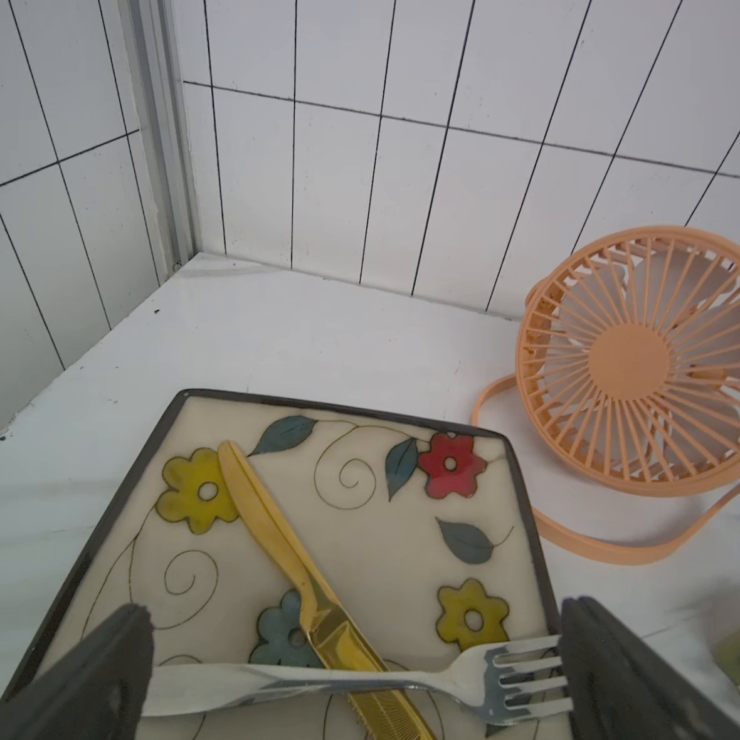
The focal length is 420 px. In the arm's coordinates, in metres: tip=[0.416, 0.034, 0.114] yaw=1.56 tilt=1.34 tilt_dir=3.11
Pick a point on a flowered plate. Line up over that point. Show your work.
Flowered plate: at (520, 512)
Going straight down, the gripper lands at: (306, 724)
Gap right in the picture ≈ 0.115 m
Gap up in the picture ≈ 0.093 m
Picture right, in the arm's axes = (cos(yaw), sin(yaw)) = (cos(1.56), sin(1.56)) = (0.011, 1.000)
Picture up, in the arm's axes = (-sin(yaw), cos(yaw)) = (-1.000, 0.011)
Move = gap right × picture right + gap up × picture up = 0.115 × (0.011, 1.000) + 0.093 × (-1.000, 0.011) = (-0.092, 0.116) m
Goal = tip + move = (0.416, 0.034) + (-0.092, 0.116) = (0.324, 0.150) m
Length of the move = √((-0.092)² + 0.116²) = 0.148 m
Already lined up (within 0.02 m)? 0.148 ≥ 0.02, so no
